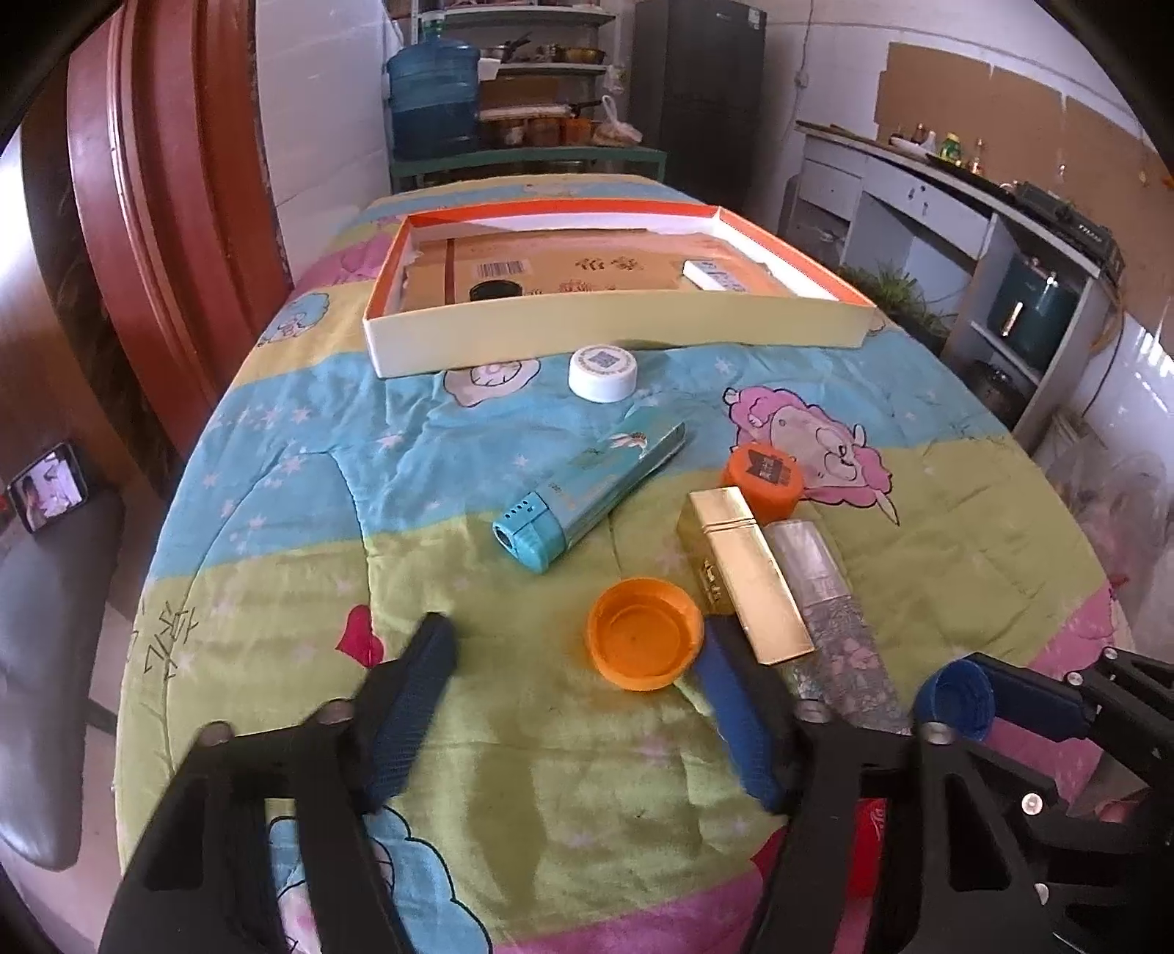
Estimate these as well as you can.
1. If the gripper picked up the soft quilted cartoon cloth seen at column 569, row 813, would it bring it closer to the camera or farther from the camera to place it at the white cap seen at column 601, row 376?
Farther.
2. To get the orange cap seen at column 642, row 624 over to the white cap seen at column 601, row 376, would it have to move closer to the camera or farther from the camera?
Farther.
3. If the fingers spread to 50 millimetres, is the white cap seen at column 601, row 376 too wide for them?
No.
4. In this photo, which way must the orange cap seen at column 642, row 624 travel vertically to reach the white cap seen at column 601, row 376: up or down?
Up.
